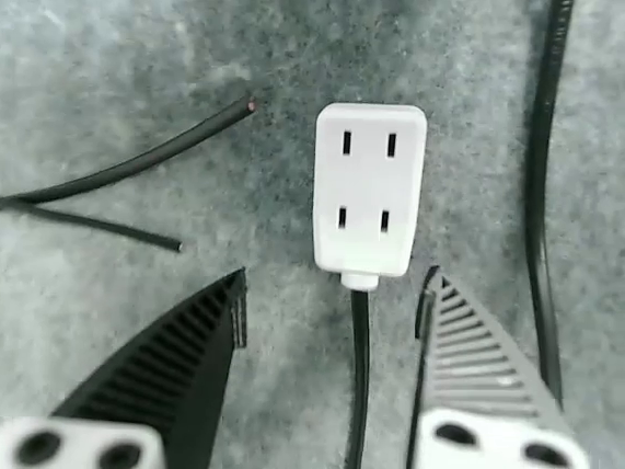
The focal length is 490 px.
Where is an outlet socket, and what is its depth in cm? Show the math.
Position in the image: (370, 204)
Edge pixels: (365, 273), (372, 104)
Apparent size = √((372 - 365)² + (273 - 104)²) = 169 px
Real size ≈ 4.8 cm
Distance = focal length × real size / apparent size = 490 × 4.8 / 169 = 13.9 cm
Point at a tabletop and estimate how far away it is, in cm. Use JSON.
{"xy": [88, 42], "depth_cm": 16.7}
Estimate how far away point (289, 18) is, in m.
0.148
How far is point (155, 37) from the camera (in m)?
0.160
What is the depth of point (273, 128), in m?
0.159
